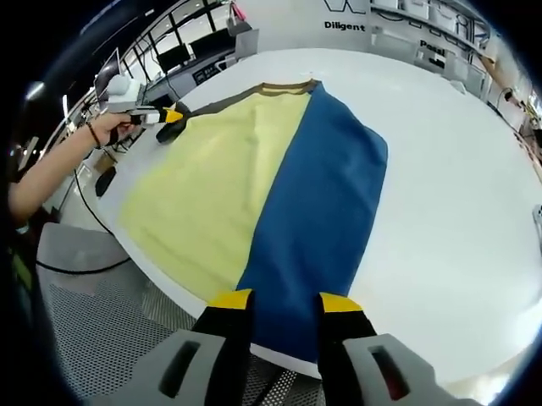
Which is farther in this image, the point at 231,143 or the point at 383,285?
the point at 231,143

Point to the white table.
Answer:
[440,203]

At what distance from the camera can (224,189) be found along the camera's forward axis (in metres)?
0.207

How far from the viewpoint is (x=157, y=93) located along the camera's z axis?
1621 millimetres

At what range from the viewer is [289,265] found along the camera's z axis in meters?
0.148

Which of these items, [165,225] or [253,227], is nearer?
[253,227]

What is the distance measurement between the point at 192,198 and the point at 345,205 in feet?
0.601

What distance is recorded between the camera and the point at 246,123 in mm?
269

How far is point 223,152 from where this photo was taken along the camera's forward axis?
0.244 m

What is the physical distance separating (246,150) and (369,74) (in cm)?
47.4

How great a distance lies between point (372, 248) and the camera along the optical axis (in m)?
0.146

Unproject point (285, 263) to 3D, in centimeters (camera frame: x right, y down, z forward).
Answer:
(0.4, 4.4, 15.0)

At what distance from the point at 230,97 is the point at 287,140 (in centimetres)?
26.3

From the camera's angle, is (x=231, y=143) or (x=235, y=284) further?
(x=231, y=143)

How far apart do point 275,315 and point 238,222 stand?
99 mm

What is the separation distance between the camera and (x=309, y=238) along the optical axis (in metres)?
0.158

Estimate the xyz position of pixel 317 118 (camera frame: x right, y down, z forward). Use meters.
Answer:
(0.054, -0.142, 0.243)

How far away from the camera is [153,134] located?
37.9cm
